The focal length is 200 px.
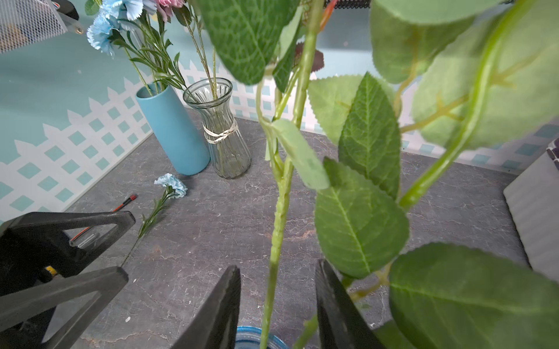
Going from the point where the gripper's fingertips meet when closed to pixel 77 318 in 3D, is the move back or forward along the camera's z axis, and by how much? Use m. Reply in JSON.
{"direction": "forward", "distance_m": 0.040}

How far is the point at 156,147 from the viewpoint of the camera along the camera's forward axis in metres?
0.63

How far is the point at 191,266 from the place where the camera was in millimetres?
389

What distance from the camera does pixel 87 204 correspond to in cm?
50.9

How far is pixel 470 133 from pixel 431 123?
11mm

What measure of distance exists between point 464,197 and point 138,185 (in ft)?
2.66

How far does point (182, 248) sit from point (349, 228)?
431 mm

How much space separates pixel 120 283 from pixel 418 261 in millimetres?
191

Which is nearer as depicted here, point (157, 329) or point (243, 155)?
point (157, 329)

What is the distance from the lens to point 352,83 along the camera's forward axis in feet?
0.30

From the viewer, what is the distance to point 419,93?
2.88 inches

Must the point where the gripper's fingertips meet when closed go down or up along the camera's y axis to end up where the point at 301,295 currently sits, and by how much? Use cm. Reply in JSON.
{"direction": "down", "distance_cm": 15.7}

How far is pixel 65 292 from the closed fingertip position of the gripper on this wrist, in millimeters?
141

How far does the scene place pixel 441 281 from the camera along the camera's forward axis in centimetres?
6.3

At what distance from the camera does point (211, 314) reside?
65 millimetres

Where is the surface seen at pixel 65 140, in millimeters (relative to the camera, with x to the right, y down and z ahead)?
(-574, -72, 536)

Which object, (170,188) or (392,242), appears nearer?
(392,242)

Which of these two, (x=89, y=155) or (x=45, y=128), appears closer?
(x=45, y=128)

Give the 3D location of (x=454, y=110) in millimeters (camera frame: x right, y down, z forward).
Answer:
(61, -19, 66)

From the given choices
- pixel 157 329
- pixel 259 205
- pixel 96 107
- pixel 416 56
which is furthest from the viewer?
pixel 96 107

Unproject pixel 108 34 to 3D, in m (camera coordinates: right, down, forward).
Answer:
(-0.265, -0.199, 0.310)

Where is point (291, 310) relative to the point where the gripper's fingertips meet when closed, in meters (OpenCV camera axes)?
(0.028, 0.173, 0.237)

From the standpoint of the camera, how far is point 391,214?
68mm

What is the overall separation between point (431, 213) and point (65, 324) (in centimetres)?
56.3

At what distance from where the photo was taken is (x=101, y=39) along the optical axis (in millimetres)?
311

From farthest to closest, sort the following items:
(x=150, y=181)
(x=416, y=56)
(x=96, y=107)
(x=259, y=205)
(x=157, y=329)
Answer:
(x=96, y=107) → (x=150, y=181) → (x=259, y=205) → (x=157, y=329) → (x=416, y=56)

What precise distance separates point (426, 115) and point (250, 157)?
475 mm
